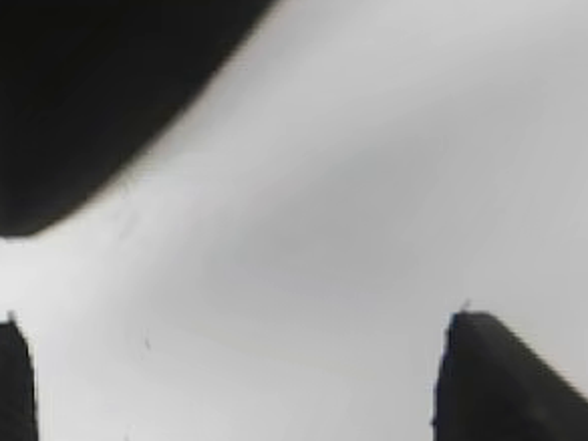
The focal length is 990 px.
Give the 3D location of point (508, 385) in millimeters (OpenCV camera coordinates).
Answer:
(22, 17, 101)

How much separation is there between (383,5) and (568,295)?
0.107m

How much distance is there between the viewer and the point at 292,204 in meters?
0.304

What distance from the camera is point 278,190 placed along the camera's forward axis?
0.303m

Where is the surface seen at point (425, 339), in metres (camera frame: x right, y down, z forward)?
(0.041, 0.037, 0.308)

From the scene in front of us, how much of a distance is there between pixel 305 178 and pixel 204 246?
0.123ft

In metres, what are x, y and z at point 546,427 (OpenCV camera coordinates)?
(0.023, 0.019, 0.093)

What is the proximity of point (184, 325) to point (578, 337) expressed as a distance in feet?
0.401

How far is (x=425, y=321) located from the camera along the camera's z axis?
308 mm

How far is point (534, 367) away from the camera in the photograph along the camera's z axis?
107 mm

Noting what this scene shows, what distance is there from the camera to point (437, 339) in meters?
0.308

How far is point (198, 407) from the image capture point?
0.989ft

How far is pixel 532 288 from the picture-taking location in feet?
1.020

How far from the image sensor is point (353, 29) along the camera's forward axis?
0.305m

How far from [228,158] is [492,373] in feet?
0.673

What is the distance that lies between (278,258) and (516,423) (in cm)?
20.9

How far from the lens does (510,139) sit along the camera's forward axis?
31.0 cm

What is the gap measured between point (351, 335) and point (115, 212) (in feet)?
0.267
